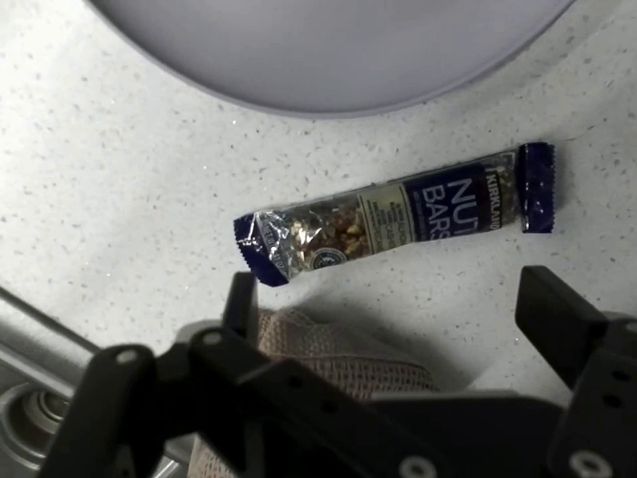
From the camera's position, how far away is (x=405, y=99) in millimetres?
223

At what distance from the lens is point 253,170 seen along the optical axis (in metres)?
0.25

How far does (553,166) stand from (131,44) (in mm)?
206

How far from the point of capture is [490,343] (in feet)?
0.98

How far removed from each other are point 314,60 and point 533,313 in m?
0.14

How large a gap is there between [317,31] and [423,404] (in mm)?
180

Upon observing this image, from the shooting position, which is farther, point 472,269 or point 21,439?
point 21,439

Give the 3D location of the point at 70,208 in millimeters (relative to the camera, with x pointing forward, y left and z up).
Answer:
(249, 130, 16)

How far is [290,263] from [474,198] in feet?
0.32

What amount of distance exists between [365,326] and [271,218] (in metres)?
0.09

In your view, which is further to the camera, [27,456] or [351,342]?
[27,456]

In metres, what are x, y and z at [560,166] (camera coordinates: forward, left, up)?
(0.258, -0.126, 0.038)

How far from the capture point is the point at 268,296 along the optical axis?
0.28m

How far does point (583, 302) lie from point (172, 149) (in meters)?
0.19

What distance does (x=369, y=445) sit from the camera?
0.07 meters

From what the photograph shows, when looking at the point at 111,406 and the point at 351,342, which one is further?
the point at 351,342

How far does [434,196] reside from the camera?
24.2 cm

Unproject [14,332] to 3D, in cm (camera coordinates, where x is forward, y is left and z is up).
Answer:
(27.7, 17.8, -5.5)

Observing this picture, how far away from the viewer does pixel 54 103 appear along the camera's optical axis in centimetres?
22.8

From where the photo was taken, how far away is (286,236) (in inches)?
9.86

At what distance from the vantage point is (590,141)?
0.830 ft

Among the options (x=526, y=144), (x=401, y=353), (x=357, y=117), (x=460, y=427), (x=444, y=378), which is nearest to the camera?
(x=460, y=427)

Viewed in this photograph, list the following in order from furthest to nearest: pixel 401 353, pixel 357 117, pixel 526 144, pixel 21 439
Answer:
pixel 21 439
pixel 401 353
pixel 526 144
pixel 357 117
